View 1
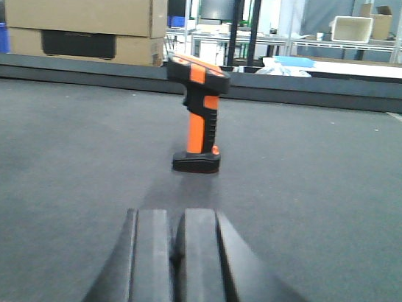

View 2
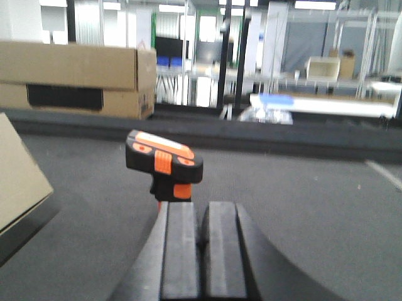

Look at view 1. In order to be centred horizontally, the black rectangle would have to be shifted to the right.
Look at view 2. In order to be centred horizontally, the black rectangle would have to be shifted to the right.
